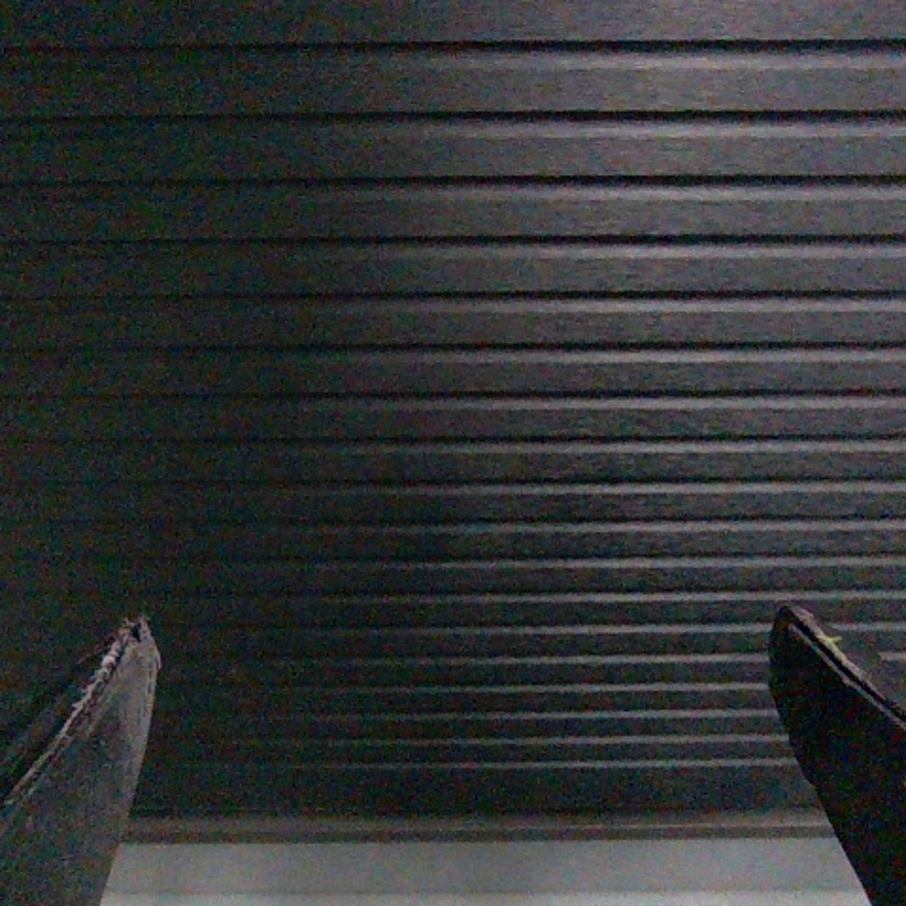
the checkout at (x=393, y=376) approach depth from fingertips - 22.8 cm.
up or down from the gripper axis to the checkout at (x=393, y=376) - Down.
